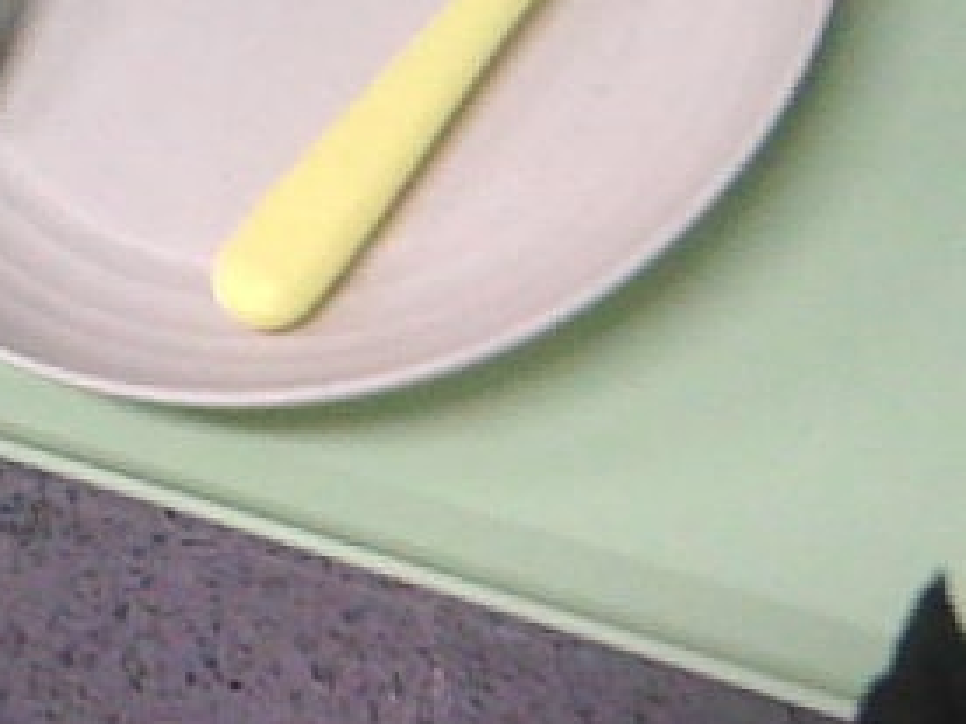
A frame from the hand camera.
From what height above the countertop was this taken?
about 12.3 inches

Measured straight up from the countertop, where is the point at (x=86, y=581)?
about 0.0 inches

